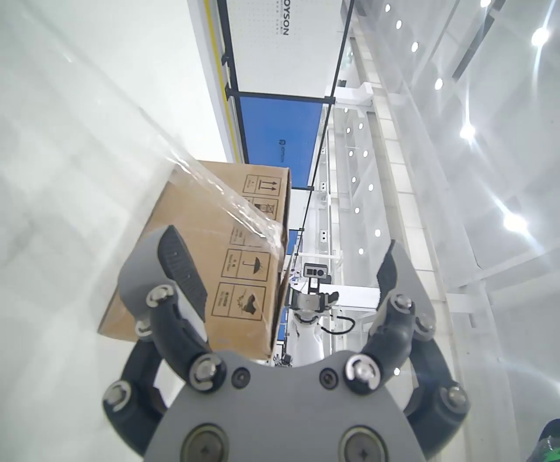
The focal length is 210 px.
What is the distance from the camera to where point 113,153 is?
189 millimetres

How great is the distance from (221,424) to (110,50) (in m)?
0.275

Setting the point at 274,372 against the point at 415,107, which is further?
the point at 415,107

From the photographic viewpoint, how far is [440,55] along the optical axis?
504.6cm

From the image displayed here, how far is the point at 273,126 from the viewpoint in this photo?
256.4cm

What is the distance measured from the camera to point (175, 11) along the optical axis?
24.1cm

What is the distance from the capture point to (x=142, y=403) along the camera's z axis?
0.063 metres

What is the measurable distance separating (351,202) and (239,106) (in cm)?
584.9

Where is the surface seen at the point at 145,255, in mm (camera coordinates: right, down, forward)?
(-57, 10, 83)

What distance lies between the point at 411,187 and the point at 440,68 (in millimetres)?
3227

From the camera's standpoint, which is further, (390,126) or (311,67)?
(390,126)

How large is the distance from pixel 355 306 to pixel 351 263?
156.2 cm

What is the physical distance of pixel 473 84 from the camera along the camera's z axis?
4.471 metres

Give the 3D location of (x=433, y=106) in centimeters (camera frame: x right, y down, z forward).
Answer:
(412.5, -349.1, 558.2)

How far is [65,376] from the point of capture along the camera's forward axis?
0.152 m

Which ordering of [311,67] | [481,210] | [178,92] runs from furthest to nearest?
1. [481,210]
2. [311,67]
3. [178,92]

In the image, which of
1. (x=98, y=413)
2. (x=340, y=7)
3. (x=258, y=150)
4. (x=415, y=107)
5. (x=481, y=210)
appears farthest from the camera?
(x=415, y=107)

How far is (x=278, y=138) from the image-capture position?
106.56 inches

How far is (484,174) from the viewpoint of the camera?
457.2 cm

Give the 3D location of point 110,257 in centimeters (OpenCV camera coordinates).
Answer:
(-17.1, 2.6, 19.5)

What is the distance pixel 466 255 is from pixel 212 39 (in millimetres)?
6667

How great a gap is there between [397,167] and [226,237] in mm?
7361
